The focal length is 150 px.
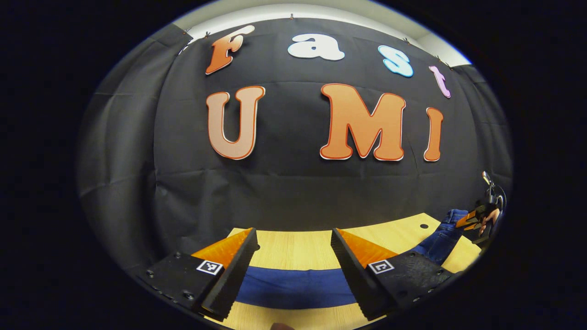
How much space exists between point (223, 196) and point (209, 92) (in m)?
0.539

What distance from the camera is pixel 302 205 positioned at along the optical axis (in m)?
0.598

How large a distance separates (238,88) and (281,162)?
1.239ft

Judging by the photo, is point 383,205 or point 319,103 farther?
point 383,205

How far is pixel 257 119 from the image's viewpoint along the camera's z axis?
48.4 cm

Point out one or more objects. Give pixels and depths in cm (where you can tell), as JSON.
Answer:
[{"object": "light wooden table", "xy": [298, 250], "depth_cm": 53.4}, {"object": "tabletop", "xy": [424, 226]}, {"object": "black cloth wall", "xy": [293, 192], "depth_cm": 57.6}]

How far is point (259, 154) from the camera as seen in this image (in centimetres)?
52.7

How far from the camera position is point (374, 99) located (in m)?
0.457

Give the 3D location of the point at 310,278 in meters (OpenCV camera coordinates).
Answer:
(0.055, 0.413, 0.355)

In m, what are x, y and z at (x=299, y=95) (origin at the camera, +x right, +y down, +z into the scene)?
(0.021, -0.299, 0.460)

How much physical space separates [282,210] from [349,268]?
548mm

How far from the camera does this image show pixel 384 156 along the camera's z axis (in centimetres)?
51.6

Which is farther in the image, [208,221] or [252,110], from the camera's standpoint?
[208,221]

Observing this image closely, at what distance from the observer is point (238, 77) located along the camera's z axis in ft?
1.478

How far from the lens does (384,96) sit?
44.5 cm

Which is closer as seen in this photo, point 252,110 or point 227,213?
point 252,110

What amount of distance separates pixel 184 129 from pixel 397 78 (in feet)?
3.313

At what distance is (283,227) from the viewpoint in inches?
25.44
